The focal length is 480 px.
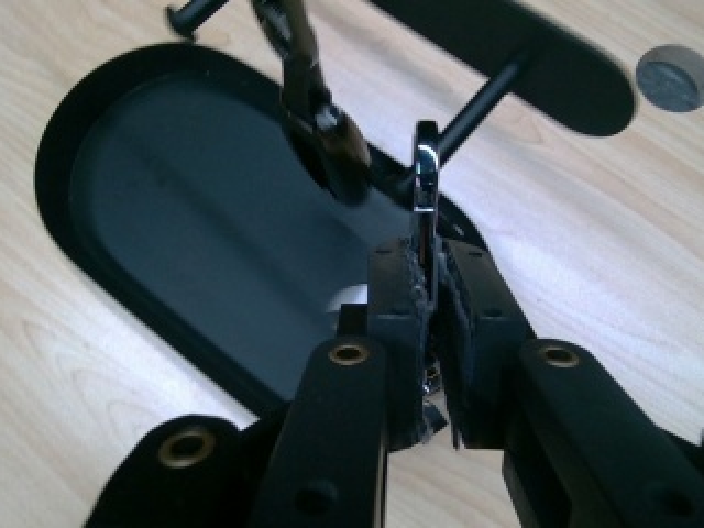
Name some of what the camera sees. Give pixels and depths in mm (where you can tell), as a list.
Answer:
- silver metal clip [425, 183]
- hanging keychain [322, 126]: 175 mm
- hook peg [482, 104]
- round grommet [674, 73]: 293 mm

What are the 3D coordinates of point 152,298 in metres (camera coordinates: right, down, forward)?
(-0.119, 0.020, 0.295)

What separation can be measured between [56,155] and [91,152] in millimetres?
20

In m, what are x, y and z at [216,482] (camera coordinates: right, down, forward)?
(-0.015, 0.025, 0.055)

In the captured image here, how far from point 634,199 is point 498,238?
0.287ft

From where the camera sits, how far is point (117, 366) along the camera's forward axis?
29.0 centimetres

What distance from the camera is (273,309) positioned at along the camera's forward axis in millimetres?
285

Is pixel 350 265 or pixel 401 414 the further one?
pixel 350 265

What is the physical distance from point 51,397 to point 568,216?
32.3 cm

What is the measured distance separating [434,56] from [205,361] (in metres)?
0.24

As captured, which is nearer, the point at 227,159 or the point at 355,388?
the point at 355,388

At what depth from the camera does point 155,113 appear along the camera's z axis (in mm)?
323

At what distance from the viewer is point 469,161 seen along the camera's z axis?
0.965 feet

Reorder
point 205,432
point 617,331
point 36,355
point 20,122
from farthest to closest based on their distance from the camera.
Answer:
point 20,122
point 36,355
point 617,331
point 205,432

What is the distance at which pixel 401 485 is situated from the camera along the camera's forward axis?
25.7 centimetres

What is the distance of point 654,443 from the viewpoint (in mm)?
53

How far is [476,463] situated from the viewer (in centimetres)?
25.5

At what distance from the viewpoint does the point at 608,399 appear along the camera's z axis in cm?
6.0
